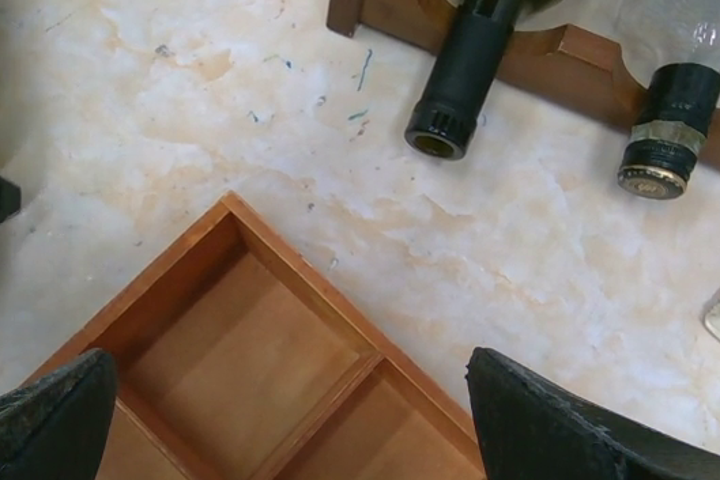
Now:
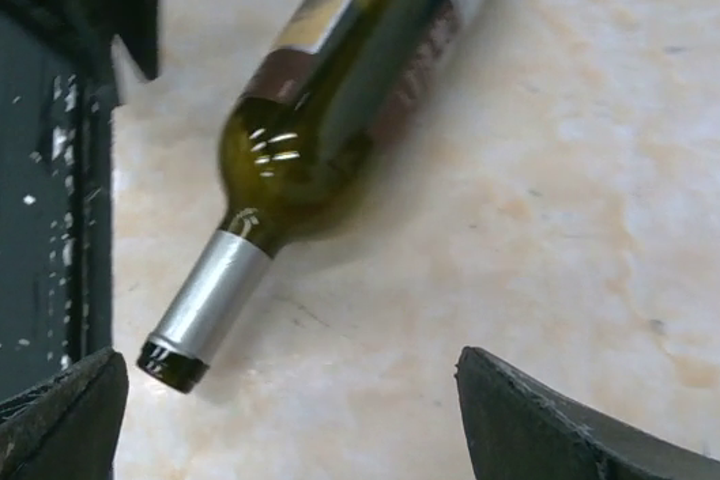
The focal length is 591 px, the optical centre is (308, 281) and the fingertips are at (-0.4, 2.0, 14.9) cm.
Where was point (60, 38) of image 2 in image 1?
out of view
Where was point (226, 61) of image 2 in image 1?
out of view
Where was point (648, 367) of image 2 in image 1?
[176, 85]
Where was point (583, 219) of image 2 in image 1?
[53, 7]
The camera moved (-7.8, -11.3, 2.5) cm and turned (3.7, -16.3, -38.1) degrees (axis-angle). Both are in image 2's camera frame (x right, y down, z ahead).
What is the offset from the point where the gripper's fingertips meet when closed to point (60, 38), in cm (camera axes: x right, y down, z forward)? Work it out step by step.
In image 1: out of view, so can't triangulate
Depth: about 26.6 cm
Right of the camera: about -11.3 cm
Down from the camera: about -11.1 cm
From the fingertips = (right, down, depth) - fingertips = (-11.3, -11.1, 26.6) - (-0.4, 2.0, 14.9) = (-10.9, -13.1, 11.7) cm
Between the fingers? no
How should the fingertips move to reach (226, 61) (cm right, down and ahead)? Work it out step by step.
In image 1: out of view, so can't triangulate
Depth: about 33.3 cm
Right of the camera = (x - centre x) * depth / focal length = (226 - 308) * 33.3 / 591 = -4.6 cm
Down from the camera = (y - centre y) * depth / focal length = (61 - 281) * 33.3 / 591 = -12.4 cm
From the fingertips = (right, down, depth) - fingertips = (-4.6, -12.4, 33.3) - (-0.4, 2.0, 14.9) = (-4.2, -14.4, 18.4) cm
Between the fingers? no
